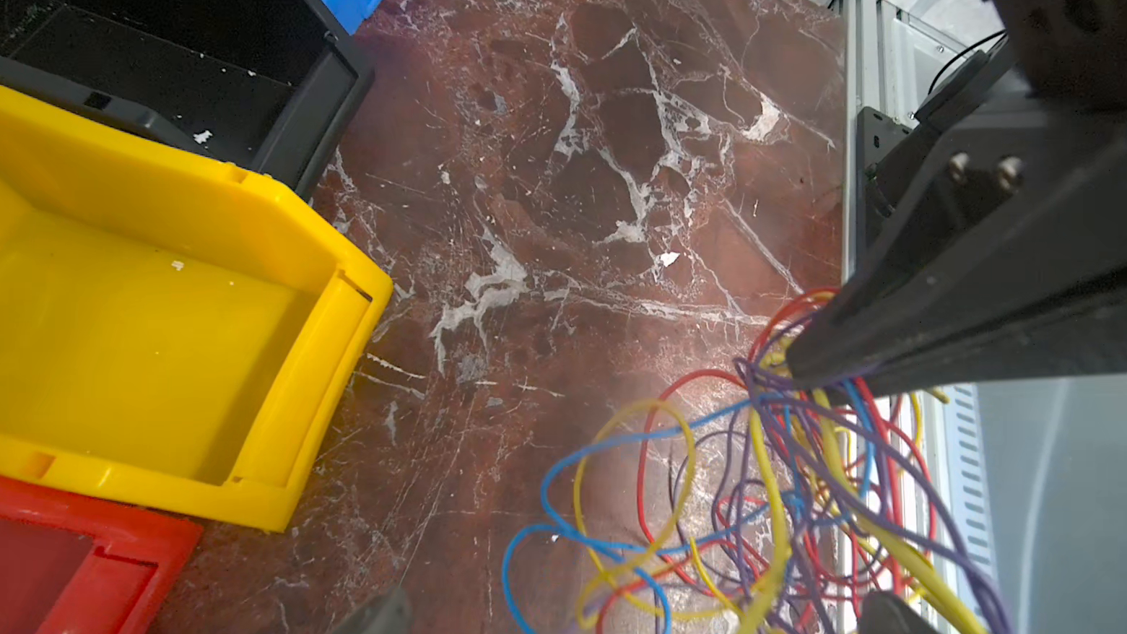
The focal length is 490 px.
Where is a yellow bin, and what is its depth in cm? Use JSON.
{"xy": [158, 307], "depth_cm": 23.9}
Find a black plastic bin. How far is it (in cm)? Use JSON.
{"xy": [149, 19], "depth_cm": 28.0}
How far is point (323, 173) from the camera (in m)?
0.294
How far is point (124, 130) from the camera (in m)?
0.196
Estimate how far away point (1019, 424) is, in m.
0.405
